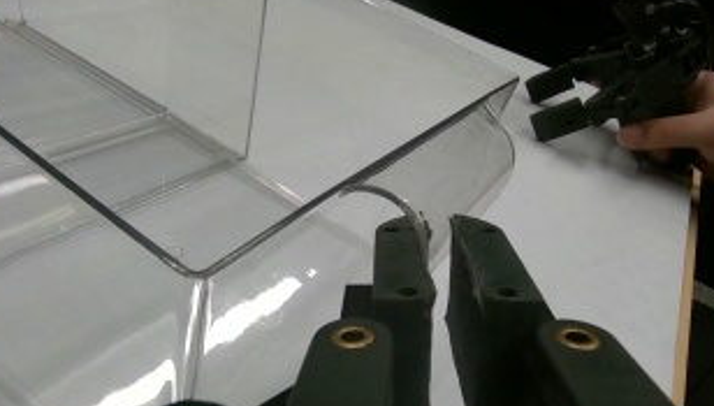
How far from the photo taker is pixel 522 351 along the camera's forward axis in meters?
0.074

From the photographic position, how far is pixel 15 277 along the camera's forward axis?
0.579 ft

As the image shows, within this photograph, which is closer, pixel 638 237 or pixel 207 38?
pixel 207 38

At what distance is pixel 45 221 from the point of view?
0.659 ft

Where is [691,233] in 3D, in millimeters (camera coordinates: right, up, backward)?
(233, -21, -334)

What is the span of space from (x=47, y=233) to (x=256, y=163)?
102 millimetres

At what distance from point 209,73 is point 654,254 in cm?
27.4

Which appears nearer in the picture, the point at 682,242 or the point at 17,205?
the point at 17,205

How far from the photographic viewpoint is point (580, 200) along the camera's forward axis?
12.92 inches

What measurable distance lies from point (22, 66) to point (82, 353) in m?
0.195

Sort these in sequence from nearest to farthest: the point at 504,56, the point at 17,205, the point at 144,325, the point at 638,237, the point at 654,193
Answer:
the point at 144,325 < the point at 17,205 < the point at 638,237 < the point at 654,193 < the point at 504,56

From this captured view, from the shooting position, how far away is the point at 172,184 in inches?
9.39

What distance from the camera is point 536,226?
11.33 inches

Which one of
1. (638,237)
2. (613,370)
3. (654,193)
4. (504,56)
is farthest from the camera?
(504,56)

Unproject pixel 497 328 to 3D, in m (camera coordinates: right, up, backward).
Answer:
(0.021, -0.019, -0.075)

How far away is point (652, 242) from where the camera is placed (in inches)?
12.16

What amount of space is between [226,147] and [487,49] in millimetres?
409

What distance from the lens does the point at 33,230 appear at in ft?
0.641

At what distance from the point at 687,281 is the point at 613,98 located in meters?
0.143

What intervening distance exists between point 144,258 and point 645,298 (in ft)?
0.801

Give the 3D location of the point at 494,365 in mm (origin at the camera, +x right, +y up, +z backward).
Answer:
(21, -25, -76)

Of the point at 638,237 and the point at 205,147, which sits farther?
the point at 638,237

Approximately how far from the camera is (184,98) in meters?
0.267
